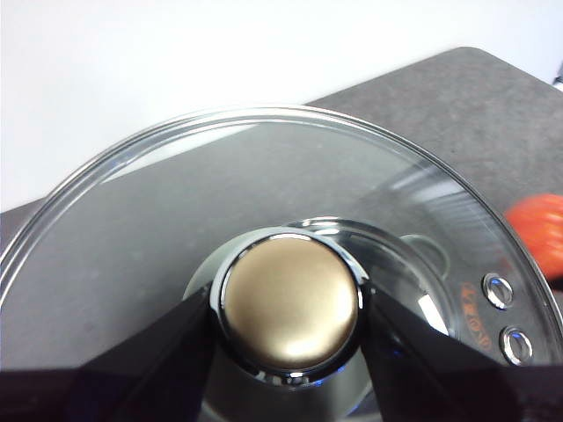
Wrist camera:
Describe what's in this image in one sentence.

A close-up of a clear pot lid with a round tan-topped knob, with dark gripper fingers at the bottom, a grey surface behind it and a blurry orange-red object at the right edge.

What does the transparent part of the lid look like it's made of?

Clear glass or plastic

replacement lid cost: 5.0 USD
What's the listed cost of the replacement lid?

The replacement lid is listed at 5.0 USD.

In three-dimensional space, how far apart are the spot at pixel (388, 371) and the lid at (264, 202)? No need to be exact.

22 inches

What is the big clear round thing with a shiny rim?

It's a see-through lid, like one for a cooking pot.

